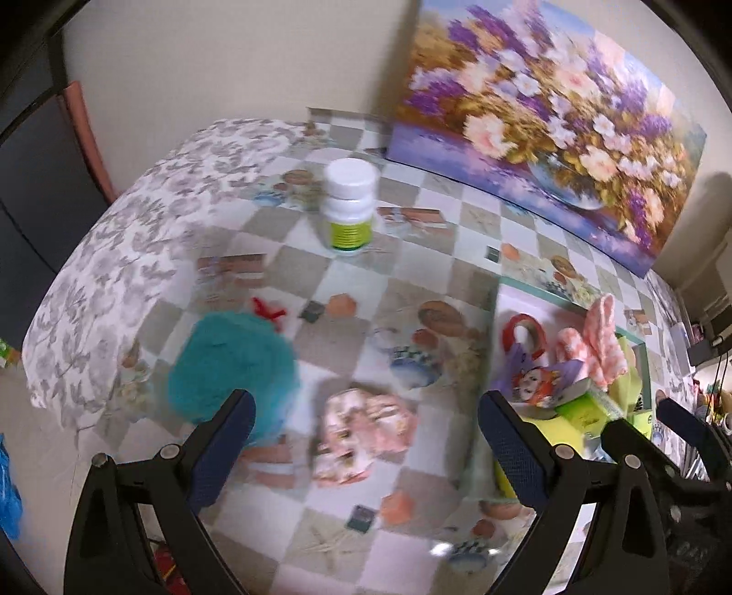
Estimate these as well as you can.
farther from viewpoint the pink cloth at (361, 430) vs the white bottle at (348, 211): the white bottle
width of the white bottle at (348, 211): 5.3 centimetres
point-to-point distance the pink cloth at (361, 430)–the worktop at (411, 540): 11.5 centimetres
